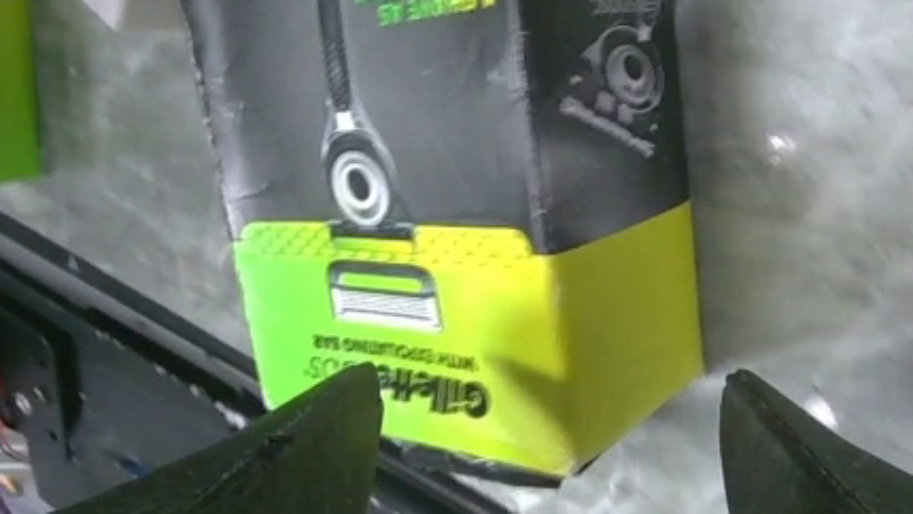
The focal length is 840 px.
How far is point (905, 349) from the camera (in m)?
0.174
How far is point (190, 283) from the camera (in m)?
0.312
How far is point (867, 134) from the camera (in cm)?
16.6
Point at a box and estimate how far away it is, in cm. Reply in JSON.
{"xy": [461, 215], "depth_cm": 15.7}
